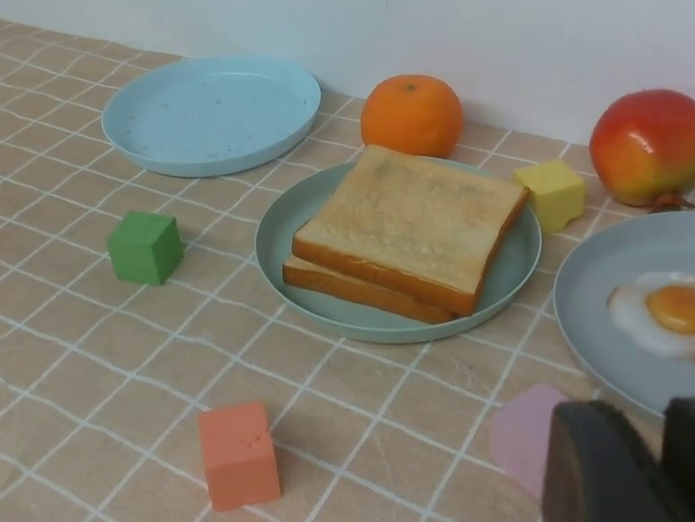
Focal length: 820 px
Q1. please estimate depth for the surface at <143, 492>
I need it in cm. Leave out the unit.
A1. 42.0

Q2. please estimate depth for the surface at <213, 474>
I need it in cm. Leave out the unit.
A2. 39.0

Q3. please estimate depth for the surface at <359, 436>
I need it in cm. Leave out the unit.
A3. 44.1

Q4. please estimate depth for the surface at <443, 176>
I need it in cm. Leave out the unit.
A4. 55.1

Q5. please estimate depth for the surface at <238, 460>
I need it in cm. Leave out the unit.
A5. 39.1

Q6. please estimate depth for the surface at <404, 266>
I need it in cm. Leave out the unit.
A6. 48.5

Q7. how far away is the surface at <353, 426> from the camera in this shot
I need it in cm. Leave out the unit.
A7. 44.6

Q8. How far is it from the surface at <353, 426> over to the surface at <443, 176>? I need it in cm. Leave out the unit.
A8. 19.0

